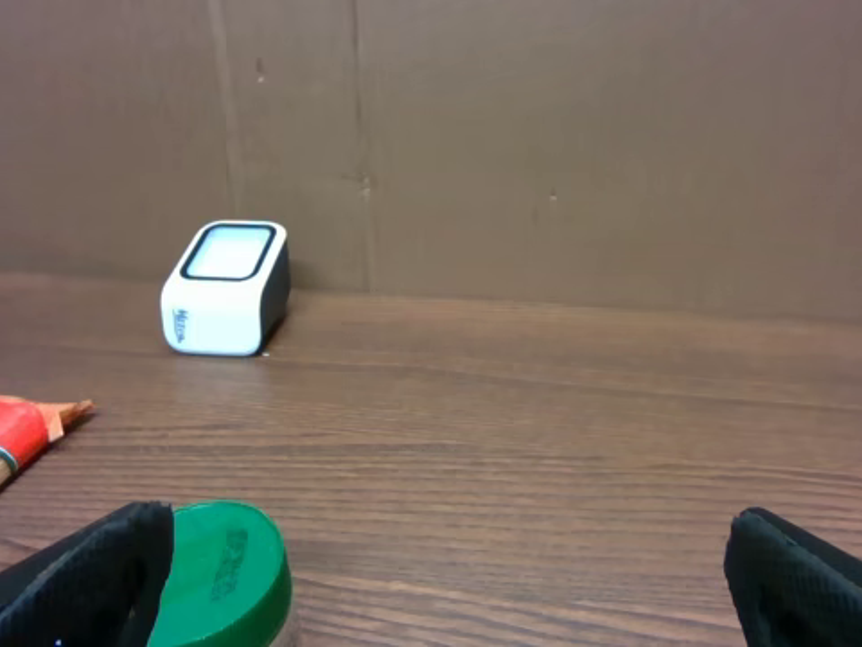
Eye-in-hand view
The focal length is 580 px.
The forward offset of the green lid at x=227, y=595 from the gripper's fingertips along the gripper's axis is 70 mm.
Looking through the wrist camera, the vertical separation between the gripper's forward line and the green lid at x=227, y=595 is 97 mm down.
To center on the green lid at x=227, y=595, the arm must translate left.
